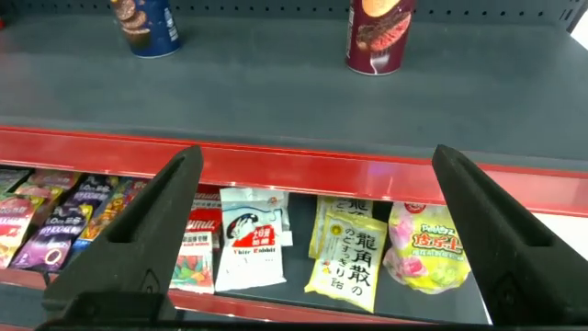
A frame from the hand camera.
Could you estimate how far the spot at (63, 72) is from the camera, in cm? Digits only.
36.7
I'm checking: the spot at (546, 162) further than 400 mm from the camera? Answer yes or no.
no
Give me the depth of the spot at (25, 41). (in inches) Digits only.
17.5
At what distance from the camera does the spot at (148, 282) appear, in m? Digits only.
0.081
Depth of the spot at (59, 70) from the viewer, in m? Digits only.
0.370
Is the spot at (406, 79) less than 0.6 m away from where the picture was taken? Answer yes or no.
yes
